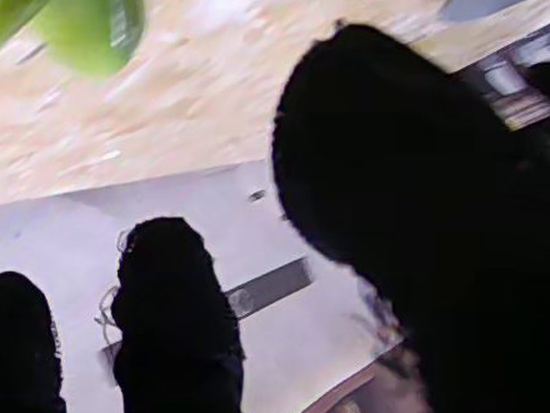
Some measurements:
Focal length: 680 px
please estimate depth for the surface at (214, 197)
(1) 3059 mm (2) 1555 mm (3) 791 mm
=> (3)
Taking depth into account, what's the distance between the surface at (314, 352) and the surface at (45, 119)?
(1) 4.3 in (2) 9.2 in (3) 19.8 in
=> (3)
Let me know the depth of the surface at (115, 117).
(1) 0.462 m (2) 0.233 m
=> (1)
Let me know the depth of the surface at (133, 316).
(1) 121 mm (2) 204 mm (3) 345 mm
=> (1)
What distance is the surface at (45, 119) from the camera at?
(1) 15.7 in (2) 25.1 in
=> (1)
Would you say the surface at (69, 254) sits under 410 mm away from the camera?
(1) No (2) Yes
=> (1)
